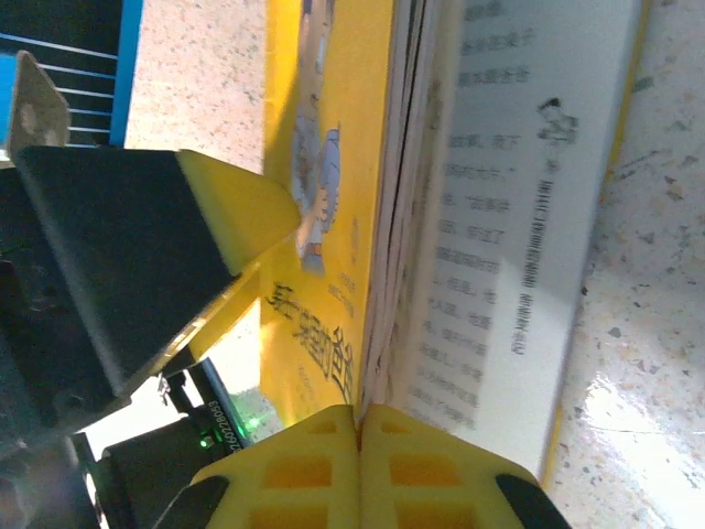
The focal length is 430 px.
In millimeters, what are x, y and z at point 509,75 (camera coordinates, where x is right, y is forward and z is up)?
(45, 123, 56)

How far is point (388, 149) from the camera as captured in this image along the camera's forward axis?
96 mm

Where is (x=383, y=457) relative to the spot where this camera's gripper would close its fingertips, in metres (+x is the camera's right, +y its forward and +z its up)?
(0.003, -0.024, 0.004)

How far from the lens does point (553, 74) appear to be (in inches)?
4.52

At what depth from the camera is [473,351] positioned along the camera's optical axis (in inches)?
5.69

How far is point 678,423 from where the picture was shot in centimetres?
10.5

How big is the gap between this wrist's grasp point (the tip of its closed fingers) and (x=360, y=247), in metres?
0.041

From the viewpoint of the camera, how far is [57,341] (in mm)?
101

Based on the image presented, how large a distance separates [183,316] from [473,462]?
6.7 cm

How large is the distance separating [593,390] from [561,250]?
40 mm

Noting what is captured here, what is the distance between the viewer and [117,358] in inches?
3.55

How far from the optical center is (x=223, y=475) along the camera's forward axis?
0.064m

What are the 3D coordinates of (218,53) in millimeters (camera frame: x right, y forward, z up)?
(-75, 236, 119)

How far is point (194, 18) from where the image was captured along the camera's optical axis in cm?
25.0

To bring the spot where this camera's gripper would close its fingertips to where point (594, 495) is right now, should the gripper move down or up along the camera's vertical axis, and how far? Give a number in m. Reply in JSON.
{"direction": "down", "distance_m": 0.030}

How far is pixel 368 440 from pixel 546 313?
7.6cm

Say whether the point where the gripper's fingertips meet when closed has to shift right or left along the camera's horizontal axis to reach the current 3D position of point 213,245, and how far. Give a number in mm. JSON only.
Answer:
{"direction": "left", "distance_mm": 36}

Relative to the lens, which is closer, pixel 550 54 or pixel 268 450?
pixel 268 450

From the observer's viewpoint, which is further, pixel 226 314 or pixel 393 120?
pixel 226 314

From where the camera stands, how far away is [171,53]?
278 mm

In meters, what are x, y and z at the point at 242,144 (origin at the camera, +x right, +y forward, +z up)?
(-0.060, 0.230, 0.066)

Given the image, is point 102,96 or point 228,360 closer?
point 228,360

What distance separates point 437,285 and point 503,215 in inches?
1.36

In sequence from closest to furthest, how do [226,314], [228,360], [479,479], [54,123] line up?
[479,479] → [54,123] → [226,314] → [228,360]

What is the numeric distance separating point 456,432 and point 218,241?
107 millimetres

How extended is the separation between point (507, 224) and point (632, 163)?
3.6cm

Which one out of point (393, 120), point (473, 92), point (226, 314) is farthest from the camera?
point (226, 314)
